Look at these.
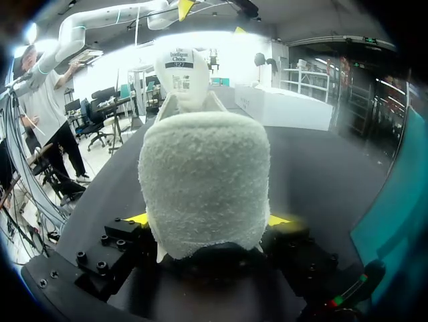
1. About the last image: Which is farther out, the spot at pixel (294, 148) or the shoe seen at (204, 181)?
The farther one is the spot at pixel (294, 148).
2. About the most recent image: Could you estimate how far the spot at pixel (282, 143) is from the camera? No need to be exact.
11 in from the camera.
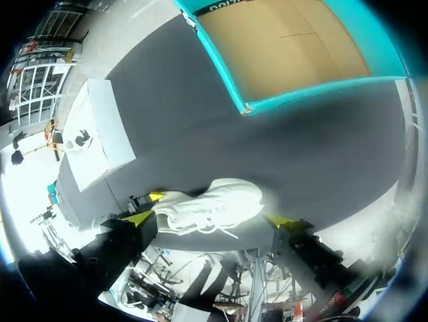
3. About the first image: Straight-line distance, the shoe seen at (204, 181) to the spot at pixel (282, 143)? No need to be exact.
11 in
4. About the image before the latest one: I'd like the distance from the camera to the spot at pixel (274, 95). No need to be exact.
The camera is 13 in from the spot at pixel (274, 95).
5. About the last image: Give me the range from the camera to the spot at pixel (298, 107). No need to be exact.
9 in from the camera.
